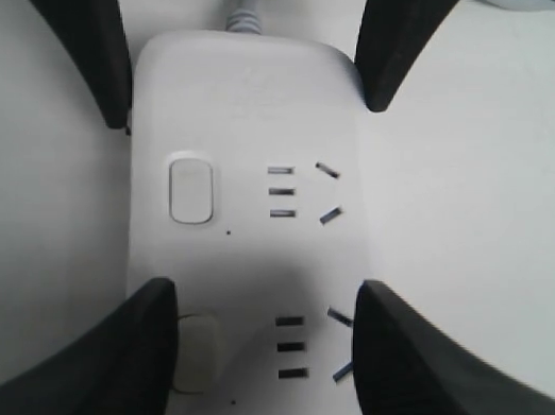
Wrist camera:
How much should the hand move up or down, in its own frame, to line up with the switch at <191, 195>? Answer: up: 2.5 centimetres
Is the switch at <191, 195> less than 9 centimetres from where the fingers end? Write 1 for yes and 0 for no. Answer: 1
